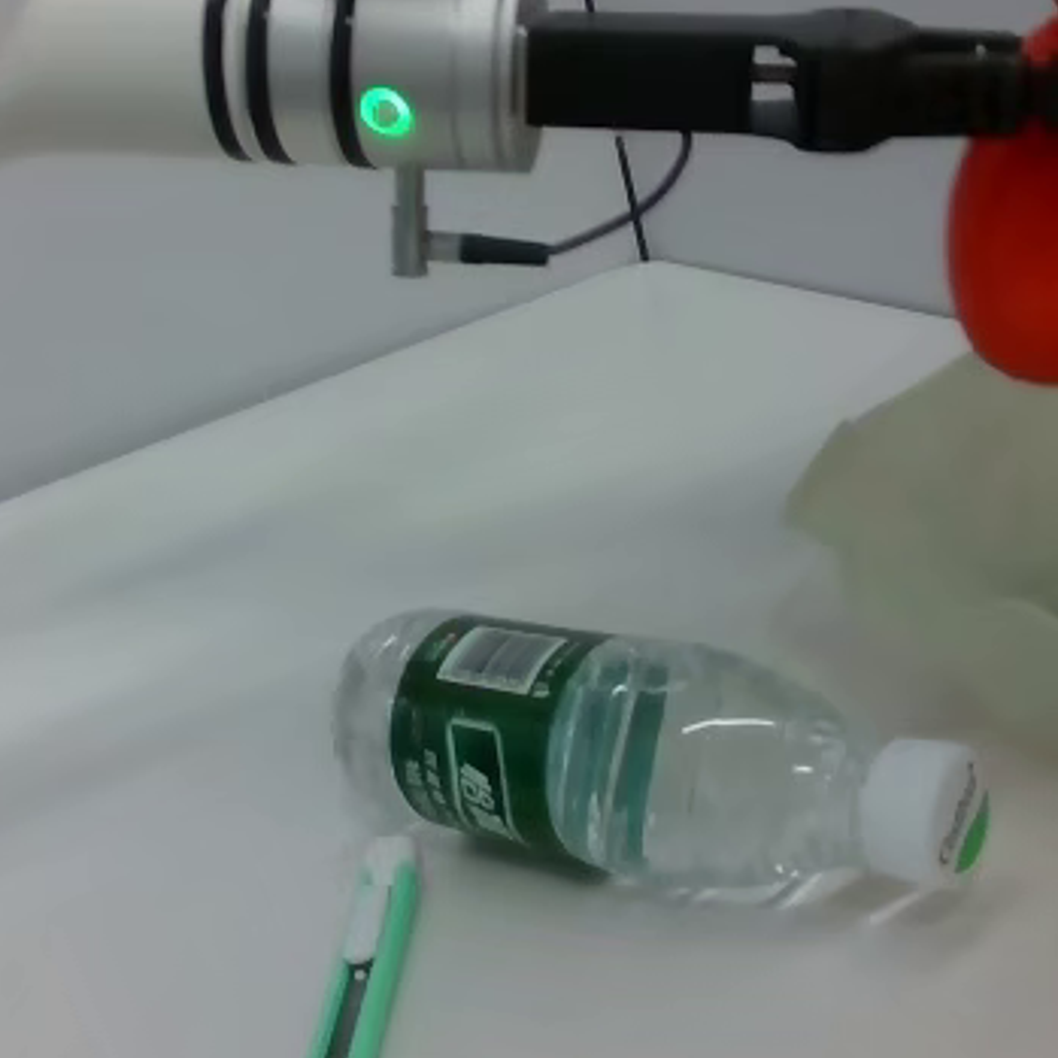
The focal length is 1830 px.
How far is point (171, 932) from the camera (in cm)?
51.3
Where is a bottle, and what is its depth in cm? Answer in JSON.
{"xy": [671, 768], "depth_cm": 44.2}
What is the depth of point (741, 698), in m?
0.449
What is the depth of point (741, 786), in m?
0.438
